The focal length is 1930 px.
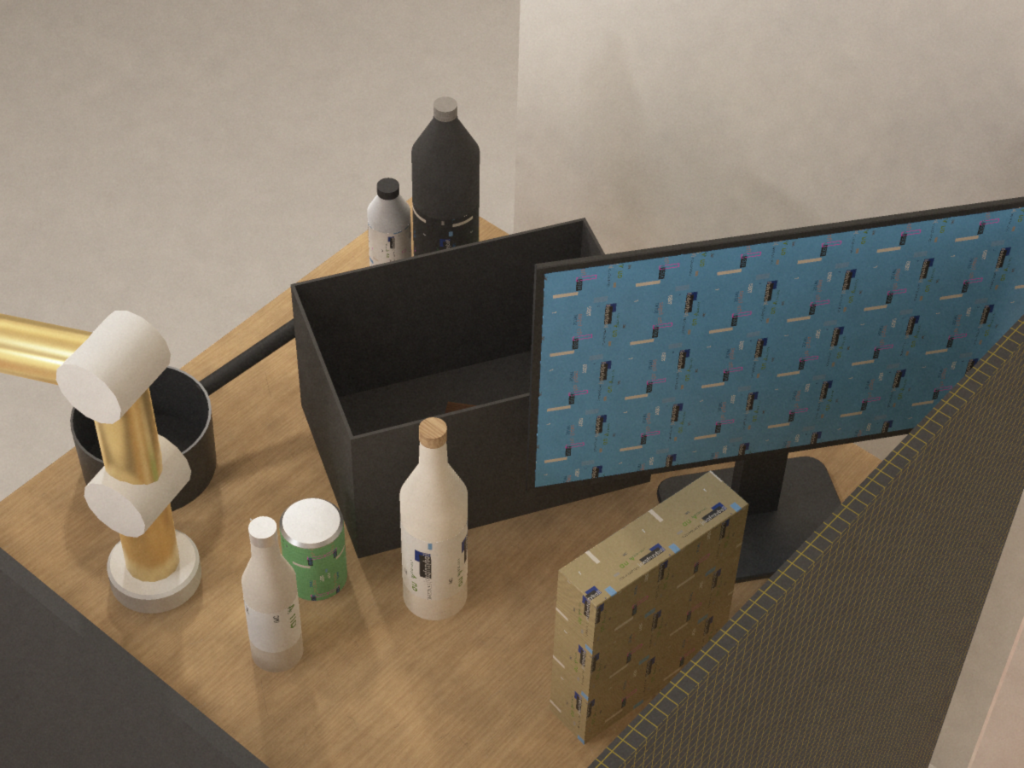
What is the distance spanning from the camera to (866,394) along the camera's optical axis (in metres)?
2.232

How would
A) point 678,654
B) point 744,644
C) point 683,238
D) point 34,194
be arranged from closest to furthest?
point 744,644
point 678,654
point 683,238
point 34,194

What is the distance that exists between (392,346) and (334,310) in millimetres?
114

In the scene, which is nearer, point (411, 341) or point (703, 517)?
point (703, 517)

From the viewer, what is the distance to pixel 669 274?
201.2 centimetres

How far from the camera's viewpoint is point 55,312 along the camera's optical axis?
3.787 metres

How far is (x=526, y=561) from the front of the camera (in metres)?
2.332

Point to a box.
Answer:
[643, 604]

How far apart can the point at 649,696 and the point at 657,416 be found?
0.320m

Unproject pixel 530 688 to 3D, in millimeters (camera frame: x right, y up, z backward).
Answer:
(21, -348, -2211)

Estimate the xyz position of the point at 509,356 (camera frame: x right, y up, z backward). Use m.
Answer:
(-0.004, 0.037, -2.556)

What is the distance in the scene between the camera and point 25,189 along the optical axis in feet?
13.200

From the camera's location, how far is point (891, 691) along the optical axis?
2319mm

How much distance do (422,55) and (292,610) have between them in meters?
2.412

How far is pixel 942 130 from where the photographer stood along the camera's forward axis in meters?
2.357

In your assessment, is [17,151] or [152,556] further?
[17,151]

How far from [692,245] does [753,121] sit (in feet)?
2.057

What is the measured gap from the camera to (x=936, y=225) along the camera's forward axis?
2.046 m

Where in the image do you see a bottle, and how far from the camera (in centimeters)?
[445,183], 246.1 centimeters
